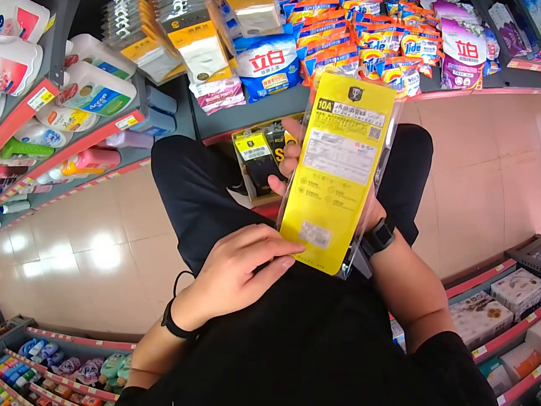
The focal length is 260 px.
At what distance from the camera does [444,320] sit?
0.925ft

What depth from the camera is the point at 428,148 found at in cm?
51.8

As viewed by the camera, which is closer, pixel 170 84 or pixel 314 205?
pixel 314 205

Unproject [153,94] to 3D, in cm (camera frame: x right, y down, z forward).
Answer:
(-38.0, -35.4, 72.4)

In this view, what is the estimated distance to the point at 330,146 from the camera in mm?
290

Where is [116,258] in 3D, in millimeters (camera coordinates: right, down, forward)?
(-889, 321, 1273)

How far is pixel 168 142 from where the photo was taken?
0.574m

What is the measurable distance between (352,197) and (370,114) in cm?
9.9

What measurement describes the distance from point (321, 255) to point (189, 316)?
183 mm

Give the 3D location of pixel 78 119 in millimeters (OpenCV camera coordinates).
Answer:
(-485, -212, 494)

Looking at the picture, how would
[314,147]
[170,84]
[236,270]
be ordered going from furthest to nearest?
[170,84]
[314,147]
[236,270]

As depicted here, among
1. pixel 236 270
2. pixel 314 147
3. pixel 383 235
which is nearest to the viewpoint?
pixel 236 270

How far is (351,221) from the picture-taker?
295 mm

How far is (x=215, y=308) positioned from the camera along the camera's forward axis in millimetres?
280

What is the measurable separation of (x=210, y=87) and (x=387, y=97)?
709 mm

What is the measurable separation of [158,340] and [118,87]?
1.719 ft

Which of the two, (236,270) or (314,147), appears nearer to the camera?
(236,270)

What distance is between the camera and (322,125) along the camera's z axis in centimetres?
28.8

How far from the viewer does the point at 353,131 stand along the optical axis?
0.276 m

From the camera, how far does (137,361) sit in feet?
1.029

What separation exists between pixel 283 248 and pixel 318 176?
0.093m

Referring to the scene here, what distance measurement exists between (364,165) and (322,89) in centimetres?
10.3

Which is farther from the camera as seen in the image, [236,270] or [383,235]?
[383,235]
